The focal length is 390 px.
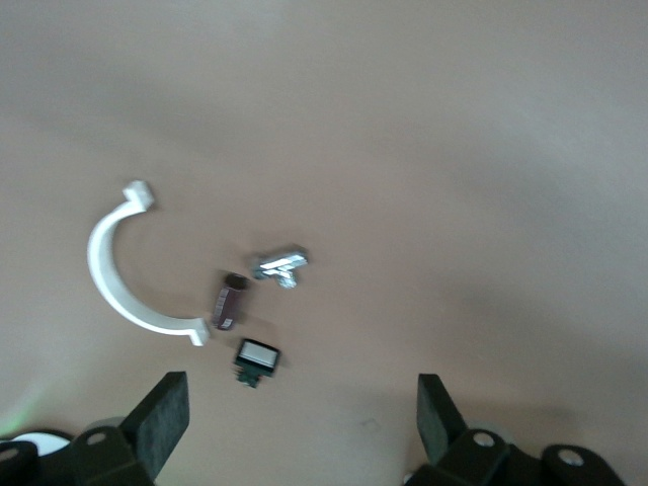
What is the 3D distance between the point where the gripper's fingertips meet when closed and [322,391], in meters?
0.367

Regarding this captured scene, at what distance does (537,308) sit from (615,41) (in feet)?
0.864

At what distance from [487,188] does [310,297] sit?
0.723ft

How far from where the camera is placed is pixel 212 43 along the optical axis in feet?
1.136

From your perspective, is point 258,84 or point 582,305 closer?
point 258,84

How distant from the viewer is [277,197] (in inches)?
15.86

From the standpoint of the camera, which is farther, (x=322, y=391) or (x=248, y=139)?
(x=322, y=391)

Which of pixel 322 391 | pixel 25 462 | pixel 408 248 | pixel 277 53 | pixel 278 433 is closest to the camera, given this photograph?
pixel 25 462

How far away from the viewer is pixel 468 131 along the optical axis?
36.1cm

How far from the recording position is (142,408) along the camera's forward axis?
0.403 ft

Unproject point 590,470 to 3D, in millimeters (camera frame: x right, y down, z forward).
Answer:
(62, 52, 91)

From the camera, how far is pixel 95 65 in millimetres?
361

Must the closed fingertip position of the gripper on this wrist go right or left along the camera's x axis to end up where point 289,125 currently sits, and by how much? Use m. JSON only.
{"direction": "left", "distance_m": 0.026}

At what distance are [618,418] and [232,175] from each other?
0.554 m

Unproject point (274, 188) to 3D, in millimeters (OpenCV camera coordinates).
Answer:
(-53, -59, 399)

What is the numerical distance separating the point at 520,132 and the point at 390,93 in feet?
0.412

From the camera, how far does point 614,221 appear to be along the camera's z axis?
1.268 feet

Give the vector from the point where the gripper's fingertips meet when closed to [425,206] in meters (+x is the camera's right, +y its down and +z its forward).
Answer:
(0.109, -0.104, 0.230)

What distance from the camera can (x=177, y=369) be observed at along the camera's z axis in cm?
51.2

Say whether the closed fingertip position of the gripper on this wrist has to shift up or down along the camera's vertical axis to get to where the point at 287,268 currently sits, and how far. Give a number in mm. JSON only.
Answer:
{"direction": "up", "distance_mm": 39}

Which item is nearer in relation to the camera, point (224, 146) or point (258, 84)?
point (258, 84)

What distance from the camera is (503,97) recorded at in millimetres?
347

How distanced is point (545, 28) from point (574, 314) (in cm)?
29.5

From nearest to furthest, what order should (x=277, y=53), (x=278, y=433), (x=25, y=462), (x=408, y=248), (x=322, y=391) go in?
(x=25, y=462), (x=277, y=53), (x=408, y=248), (x=322, y=391), (x=278, y=433)

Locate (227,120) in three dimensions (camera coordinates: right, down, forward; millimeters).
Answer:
(-96, -121, 374)

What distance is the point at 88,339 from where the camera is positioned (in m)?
0.503

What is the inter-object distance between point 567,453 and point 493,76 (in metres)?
0.328
